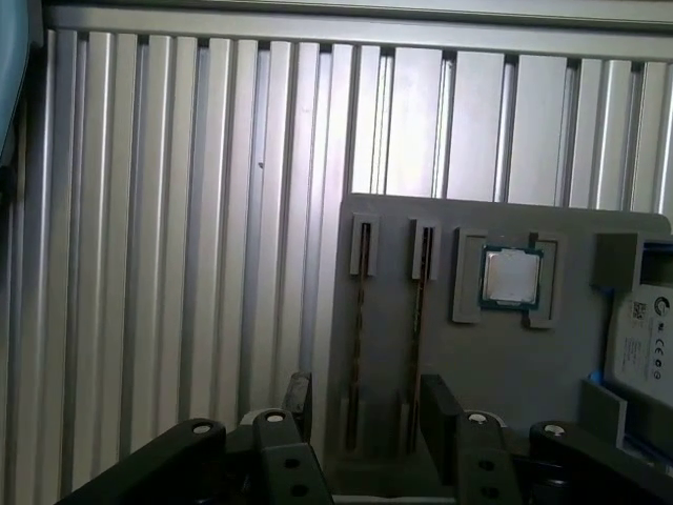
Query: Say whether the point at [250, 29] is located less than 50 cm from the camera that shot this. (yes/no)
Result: Yes.
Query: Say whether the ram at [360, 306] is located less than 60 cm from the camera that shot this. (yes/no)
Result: Yes.
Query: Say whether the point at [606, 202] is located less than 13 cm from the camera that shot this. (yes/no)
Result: No.
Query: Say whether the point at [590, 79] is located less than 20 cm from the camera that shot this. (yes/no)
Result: No.
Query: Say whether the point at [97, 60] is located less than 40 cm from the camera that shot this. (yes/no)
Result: Yes.
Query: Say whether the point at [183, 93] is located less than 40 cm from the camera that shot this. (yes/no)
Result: Yes.
